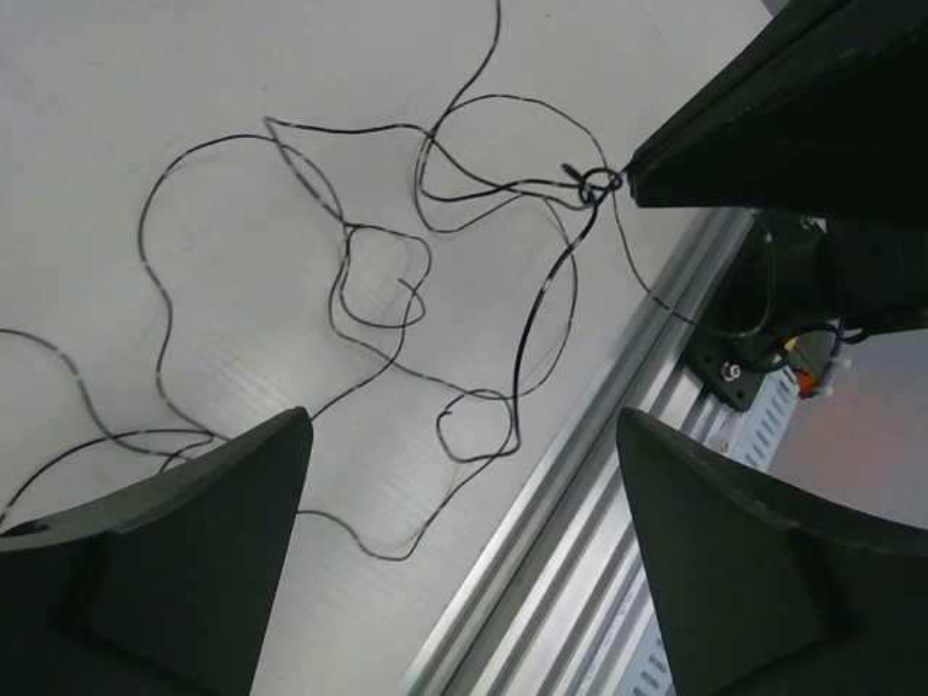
<question>Is the knot on the left or right of the gripper as seen in the photo?</question>
<answer>right</answer>
<question>Tell me whether the jaws would still fall short of the knot once pushed 20 in along their axis.</question>
<answer>no</answer>
